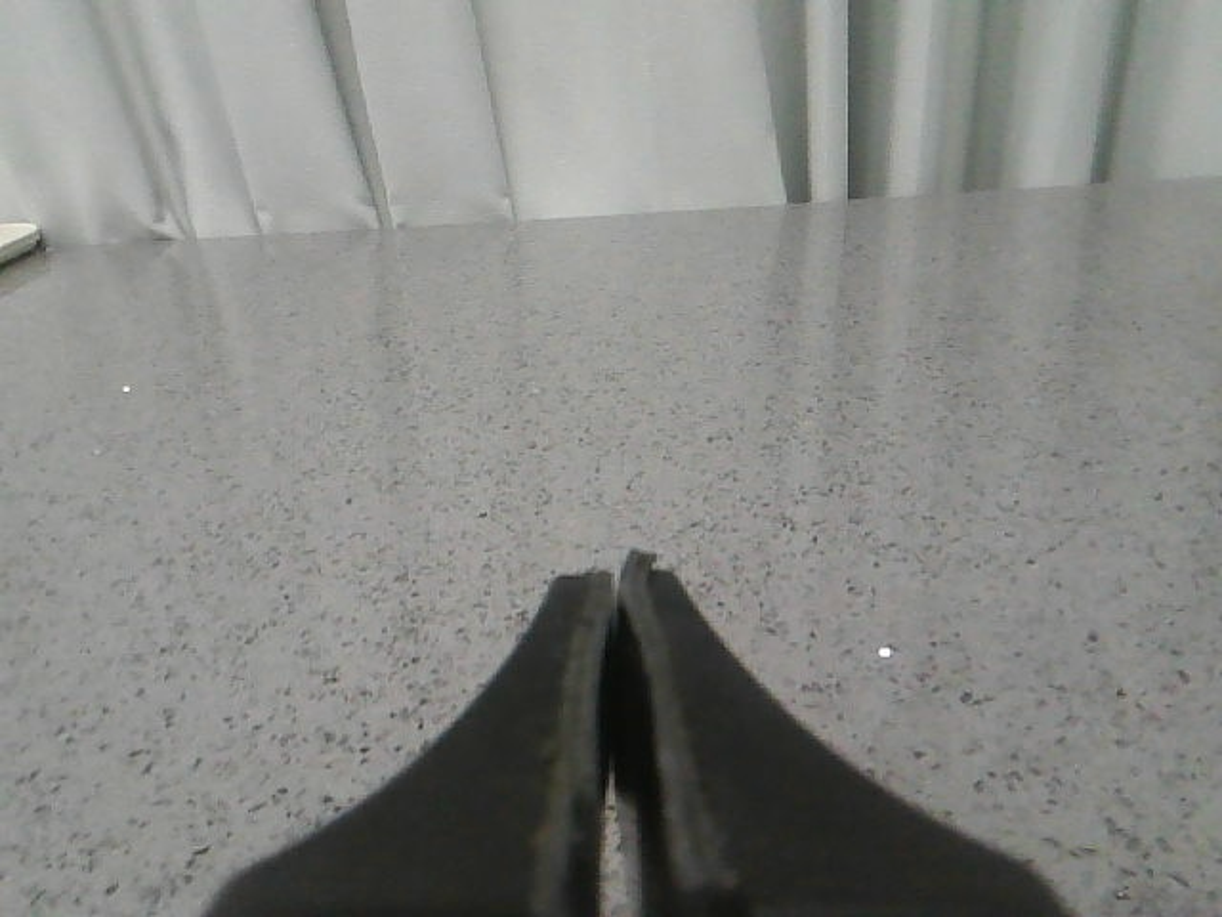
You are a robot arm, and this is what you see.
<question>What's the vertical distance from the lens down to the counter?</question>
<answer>around 15.2 centimetres</answer>
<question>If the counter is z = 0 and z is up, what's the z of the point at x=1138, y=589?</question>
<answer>around 0.0 centimetres</answer>
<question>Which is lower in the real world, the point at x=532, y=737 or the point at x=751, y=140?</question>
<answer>the point at x=751, y=140</answer>
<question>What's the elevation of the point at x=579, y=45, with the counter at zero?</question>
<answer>around 11.3 centimetres</answer>
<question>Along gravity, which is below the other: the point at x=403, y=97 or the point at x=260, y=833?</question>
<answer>the point at x=260, y=833</answer>
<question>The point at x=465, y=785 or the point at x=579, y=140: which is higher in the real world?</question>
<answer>the point at x=465, y=785</answer>
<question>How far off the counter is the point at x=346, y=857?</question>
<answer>around 10.1 centimetres</answer>
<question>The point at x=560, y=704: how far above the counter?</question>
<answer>around 9.3 centimetres</answer>
